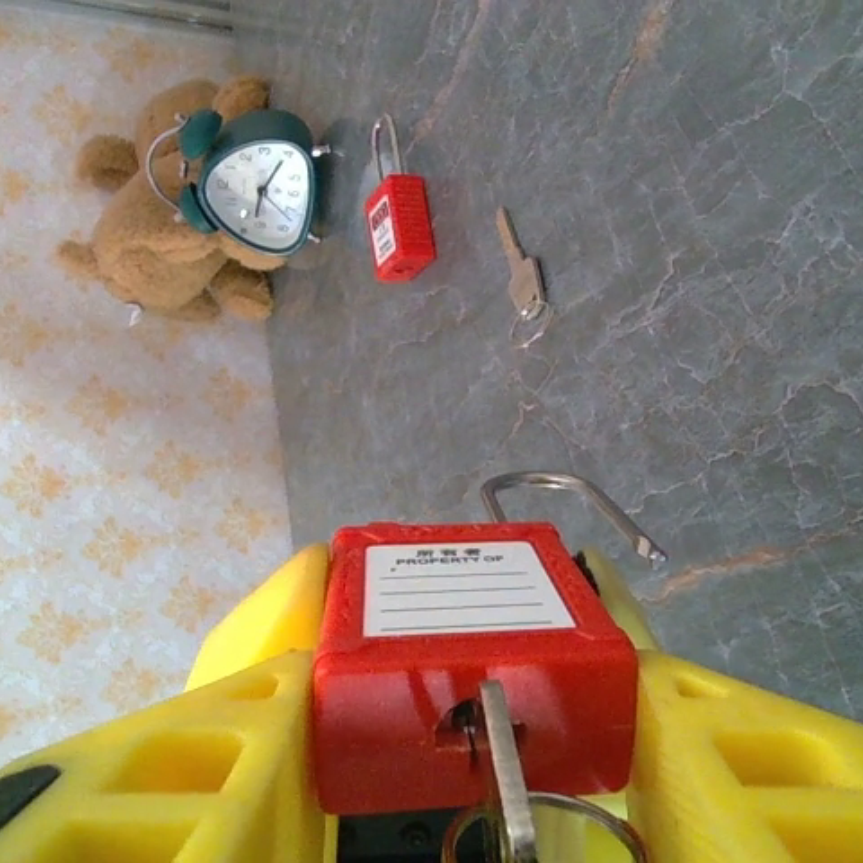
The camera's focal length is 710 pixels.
[request] Would the key at column 504, row 777 come within reach after the fingertips travel 1 centimeter straight toward it? Return JSON.
[reply] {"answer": false}
[request] Given the location of the key at column 504, row 777, what camera-frame translation (left/right, up/down, forward/back) would bring the padlock at column 475, row 666 to it? Measure in cm. Use signs: + is right and down and forward. Return JSON.
[reply] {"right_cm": 0.3, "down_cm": 0.9, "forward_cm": -0.8}
